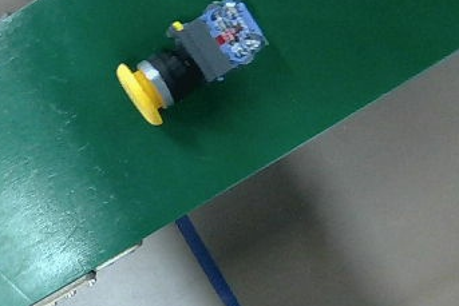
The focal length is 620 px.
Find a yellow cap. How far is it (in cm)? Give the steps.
Position in the image: (145, 96)
Endpoints: (123, 64), (161, 121)
Apparent size = √((161 − 123)² + (121 − 64)²) = 69 px
True size ≈ 3.7 cm
Distance = focal length × true size / apparent size = 620 × 3.7 / 69 = 33.2 cm
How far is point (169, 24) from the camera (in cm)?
35.2
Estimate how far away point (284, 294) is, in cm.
44.9
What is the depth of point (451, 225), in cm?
44.6
